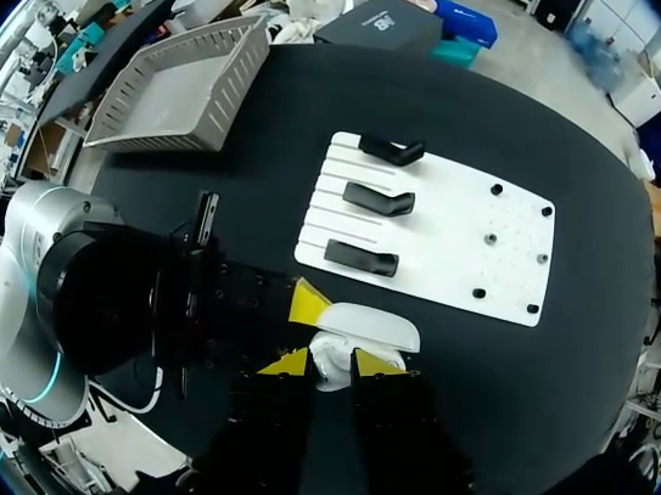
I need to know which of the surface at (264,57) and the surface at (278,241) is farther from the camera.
the surface at (264,57)
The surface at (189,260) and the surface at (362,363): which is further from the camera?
the surface at (189,260)
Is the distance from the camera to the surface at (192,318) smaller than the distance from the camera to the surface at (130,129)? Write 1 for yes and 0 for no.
1
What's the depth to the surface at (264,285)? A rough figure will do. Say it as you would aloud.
thirteen centimetres
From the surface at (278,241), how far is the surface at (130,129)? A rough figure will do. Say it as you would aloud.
forty-three centimetres
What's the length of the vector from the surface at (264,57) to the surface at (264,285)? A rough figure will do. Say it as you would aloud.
forty centimetres
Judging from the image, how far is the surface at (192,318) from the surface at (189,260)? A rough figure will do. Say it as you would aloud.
three centimetres
